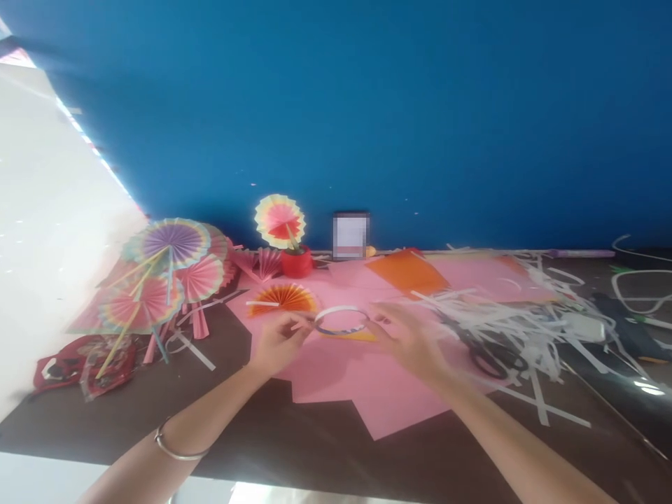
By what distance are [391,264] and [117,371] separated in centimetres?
56.2

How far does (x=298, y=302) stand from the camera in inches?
16.75

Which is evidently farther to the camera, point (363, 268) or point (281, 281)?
point (363, 268)

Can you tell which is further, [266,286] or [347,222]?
[347,222]

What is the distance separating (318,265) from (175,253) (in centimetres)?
31.4

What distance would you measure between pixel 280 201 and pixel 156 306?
0.34m

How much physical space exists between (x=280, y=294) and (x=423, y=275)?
0.31 meters

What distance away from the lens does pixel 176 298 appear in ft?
1.17

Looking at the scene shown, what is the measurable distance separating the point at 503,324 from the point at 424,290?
0.13 meters

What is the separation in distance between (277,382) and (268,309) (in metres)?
0.15

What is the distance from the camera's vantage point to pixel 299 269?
1.567 ft

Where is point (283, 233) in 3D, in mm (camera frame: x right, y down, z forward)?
(-104, -48, 430)

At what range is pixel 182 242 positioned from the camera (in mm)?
387

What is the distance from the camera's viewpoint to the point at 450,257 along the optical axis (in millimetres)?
582

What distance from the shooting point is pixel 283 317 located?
11.92 inches

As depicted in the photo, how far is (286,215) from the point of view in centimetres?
43.7

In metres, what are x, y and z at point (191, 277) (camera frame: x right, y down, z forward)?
(-0.287, 0.068, 0.401)

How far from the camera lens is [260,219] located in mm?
380

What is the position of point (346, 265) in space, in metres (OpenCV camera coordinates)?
(0.022, 0.043, 0.546)

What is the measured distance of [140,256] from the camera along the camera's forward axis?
36.5 centimetres
